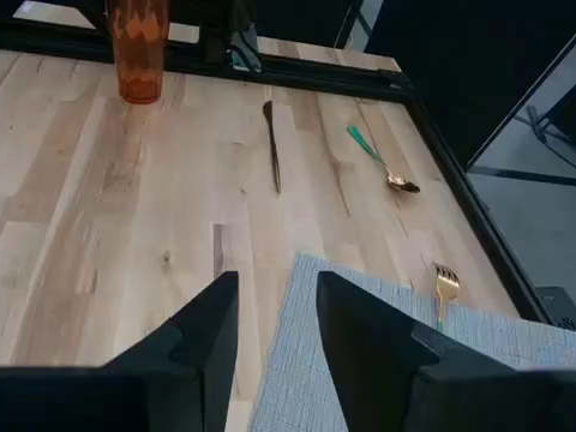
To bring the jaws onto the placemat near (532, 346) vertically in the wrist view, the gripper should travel 21.5 cm down.
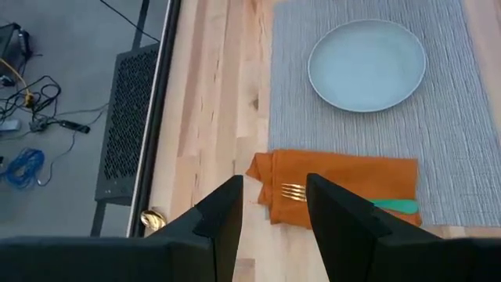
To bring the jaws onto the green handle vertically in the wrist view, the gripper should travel 16.2 cm down.
